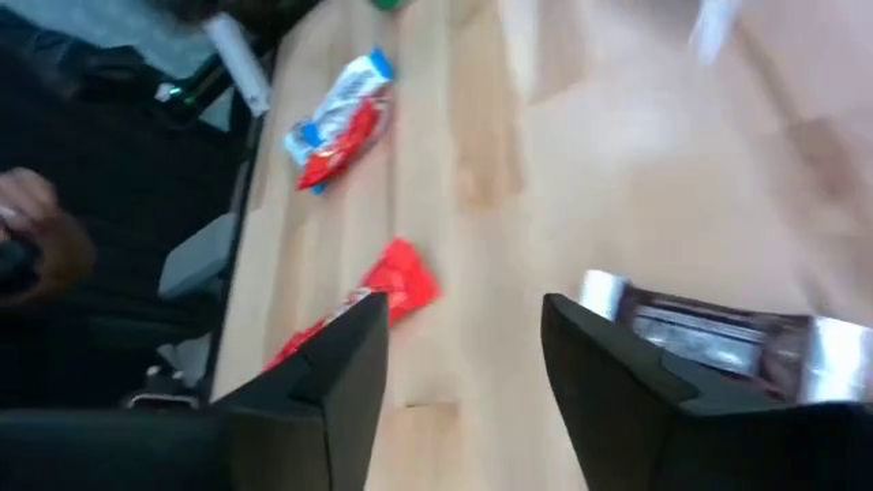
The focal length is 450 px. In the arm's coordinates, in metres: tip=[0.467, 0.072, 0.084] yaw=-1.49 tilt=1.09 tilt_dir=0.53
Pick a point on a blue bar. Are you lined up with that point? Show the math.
Blue bar: pixel (338, 122)
Spot straight below the gripper: (605, 383)
Error right in the picture ≈ -0.143 m
Error up in the picture ≈ 0.206 m
Picture right, in the arm's axes = (cos(yaw), sin(yaw)) = (cos(-1.49), sin(-1.49)) = (0.081, -0.997)
Picture up, in the arm's axes = (-sin(yaw), cos(yaw)) = (0.997, 0.081)
Move = error right × picture right + error up × picture up = -0.143 × (0.081, -0.997) + 0.206 × (0.997, 0.081) = (0.194, 0.159) m
New position = tip + move = (0.467, 0.072) + (0.194, 0.159) = (0.661, 0.231) m
Length of the move = √(0.194² + 0.159²) = 0.251 m
Lined up (within 0.02 m)? 0.251 ≥ 0.02, so no
